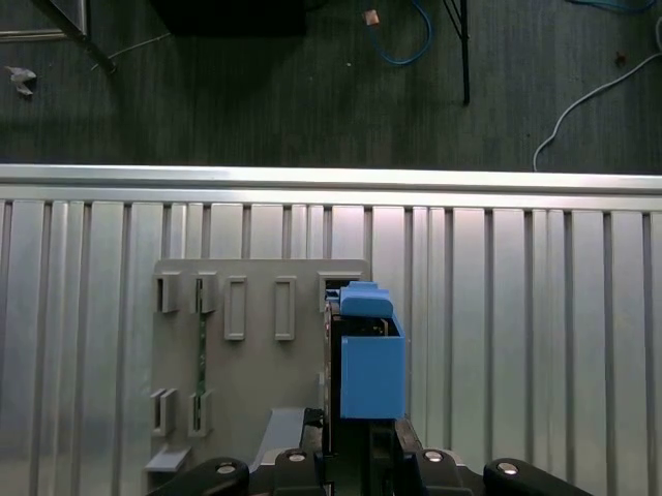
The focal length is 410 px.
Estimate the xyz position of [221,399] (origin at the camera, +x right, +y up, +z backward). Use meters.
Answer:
(-0.103, -0.138, -0.385)

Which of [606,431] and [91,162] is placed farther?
[91,162]

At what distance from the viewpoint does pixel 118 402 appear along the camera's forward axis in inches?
15.43

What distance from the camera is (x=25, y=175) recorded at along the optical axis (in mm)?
400

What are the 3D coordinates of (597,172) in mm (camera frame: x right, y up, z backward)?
(820, 251, -1249)

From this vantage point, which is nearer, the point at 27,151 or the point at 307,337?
the point at 307,337

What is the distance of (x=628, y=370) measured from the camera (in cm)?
39.7

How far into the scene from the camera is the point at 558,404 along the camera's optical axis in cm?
39.5

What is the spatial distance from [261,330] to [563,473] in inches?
12.68

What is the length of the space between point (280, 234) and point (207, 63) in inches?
42.26

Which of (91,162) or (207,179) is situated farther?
(91,162)

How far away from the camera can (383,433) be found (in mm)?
125

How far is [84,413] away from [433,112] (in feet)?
3.869

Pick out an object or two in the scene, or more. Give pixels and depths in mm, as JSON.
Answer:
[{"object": "disk", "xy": [371, 366], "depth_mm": 120}]

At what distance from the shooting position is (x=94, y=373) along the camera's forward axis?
1.289 ft

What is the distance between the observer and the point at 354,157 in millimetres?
1237

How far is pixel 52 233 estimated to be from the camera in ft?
1.305

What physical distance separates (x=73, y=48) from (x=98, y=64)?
5.22 inches
